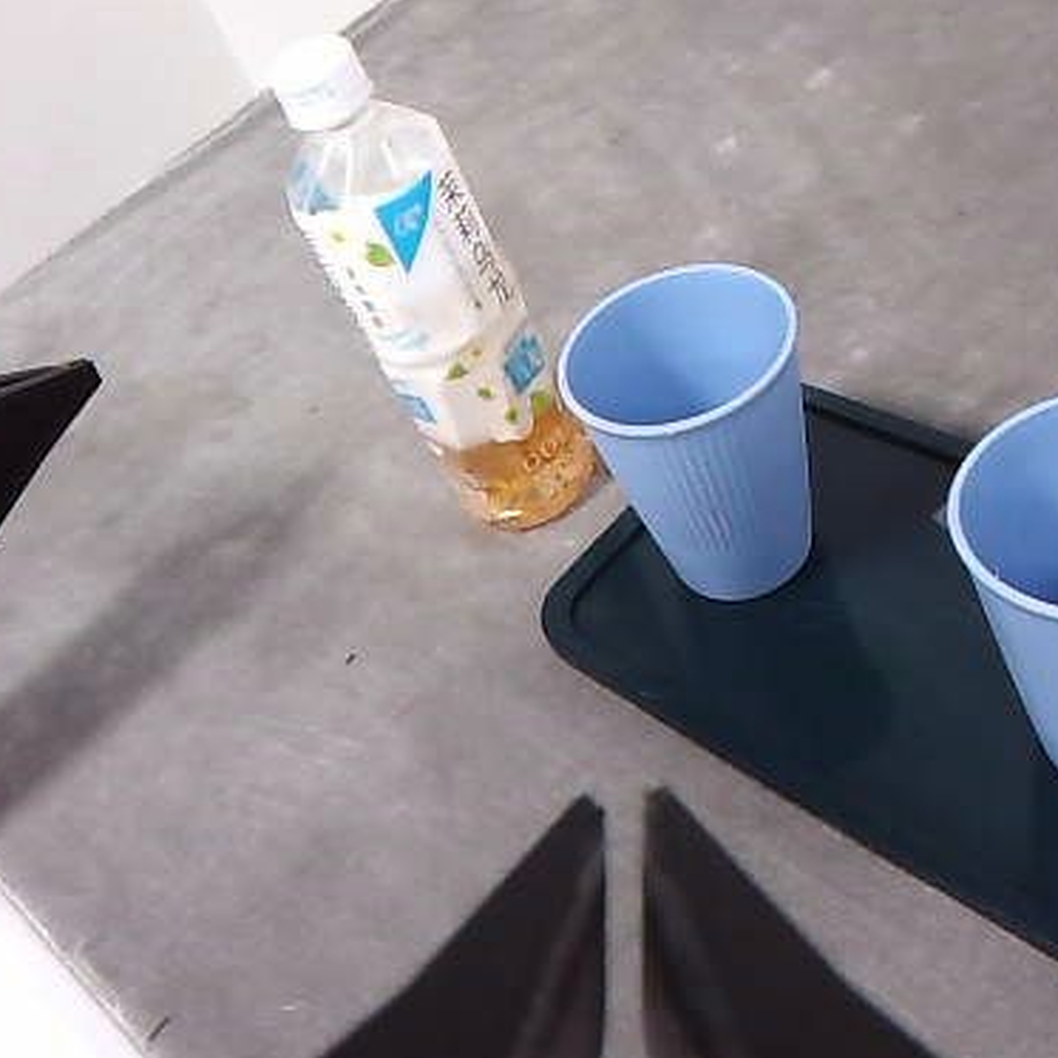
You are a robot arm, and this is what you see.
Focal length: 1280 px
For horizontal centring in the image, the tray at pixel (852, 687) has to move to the left.
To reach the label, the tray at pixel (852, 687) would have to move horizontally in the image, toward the left.
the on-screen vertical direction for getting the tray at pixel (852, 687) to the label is up
